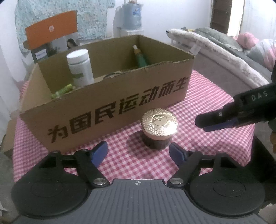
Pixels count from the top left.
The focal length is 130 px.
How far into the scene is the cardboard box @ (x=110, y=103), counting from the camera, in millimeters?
180 millimeters

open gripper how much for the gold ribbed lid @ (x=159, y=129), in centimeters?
5.5 centimeters

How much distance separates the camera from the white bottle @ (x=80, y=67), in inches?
9.7 inches

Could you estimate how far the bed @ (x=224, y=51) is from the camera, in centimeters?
46.1 centimeters

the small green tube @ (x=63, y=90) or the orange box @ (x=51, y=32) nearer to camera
the small green tube

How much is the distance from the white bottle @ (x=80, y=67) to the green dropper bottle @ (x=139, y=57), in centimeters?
17.2 centimeters

